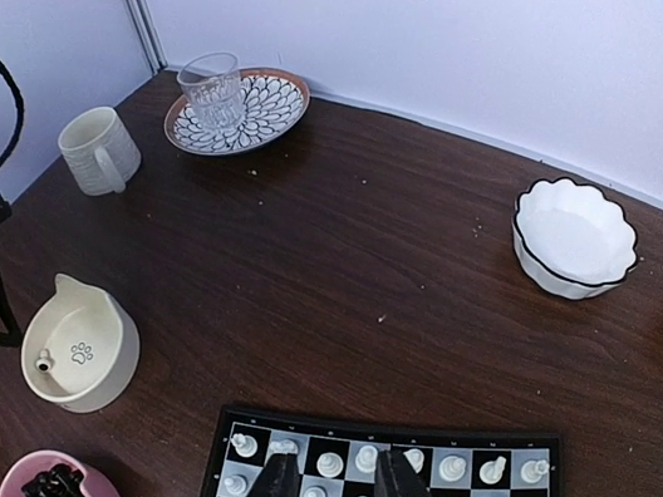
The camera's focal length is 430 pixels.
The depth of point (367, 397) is 34 cm.
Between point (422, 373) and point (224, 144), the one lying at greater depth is point (224, 144).
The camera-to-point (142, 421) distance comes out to 34 cm.
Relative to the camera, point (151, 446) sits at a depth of 33 cm.
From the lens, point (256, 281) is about 42 cm away.
